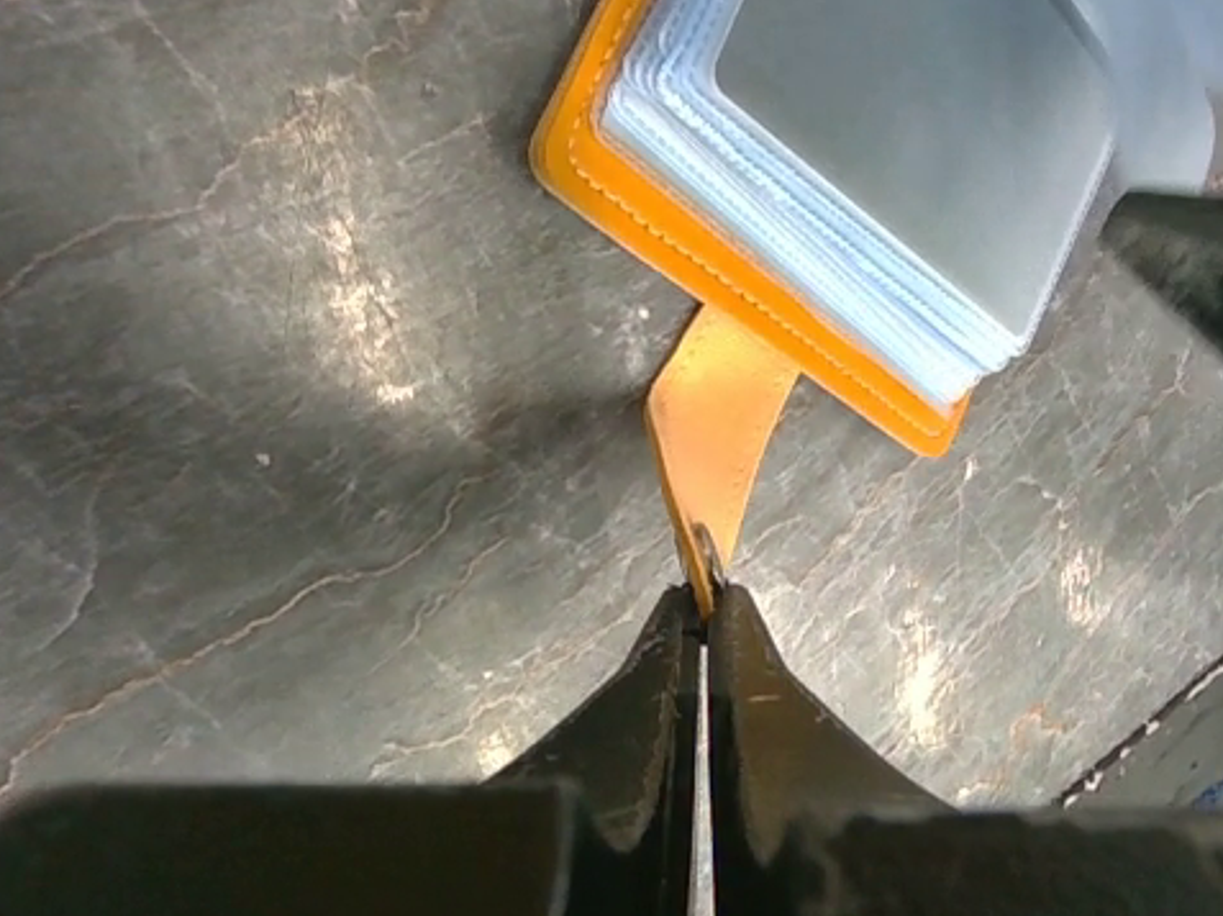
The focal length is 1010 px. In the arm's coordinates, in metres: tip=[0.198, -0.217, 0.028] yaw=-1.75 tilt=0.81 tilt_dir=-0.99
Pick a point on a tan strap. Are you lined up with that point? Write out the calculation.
Tan strap: at (721, 388)
Spot straight below the gripper: (623, 564)
Offset right in the picture ≈ 0.018 m
Offset up in the picture ≈ 0.028 m
Picture right, in the arm's axes = (cos(yaw), sin(yaw)) = (cos(-1.75), sin(-1.75)) = (-0.178, -0.984)
Picture up, in the arm's axes = (-sin(yaw), cos(yaw)) = (0.984, -0.178)
Move = offset right × picture right + offset up × picture up = 0.018 × (-0.178, -0.984) + 0.028 × (0.984, -0.178) = (0.024, -0.023) m
Goal = tip + move = (0.198, -0.217) + (0.024, -0.023) = (0.222, -0.240) m
Distance to move = √(0.024² + (-0.023)²) = 0.033 m
Lined up (within 0.02 m)? 0.033 ≥ 0.02, so no
